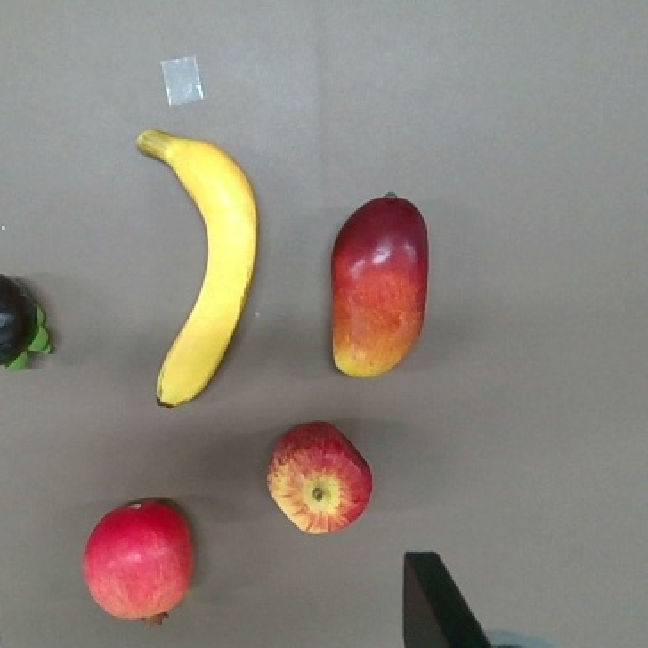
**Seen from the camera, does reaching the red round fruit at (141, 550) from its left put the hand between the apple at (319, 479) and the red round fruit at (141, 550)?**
No

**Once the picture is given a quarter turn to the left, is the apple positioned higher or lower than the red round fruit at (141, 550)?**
Higher

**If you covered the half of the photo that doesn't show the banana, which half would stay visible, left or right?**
Left

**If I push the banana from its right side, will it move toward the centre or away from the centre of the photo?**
Away from the centre

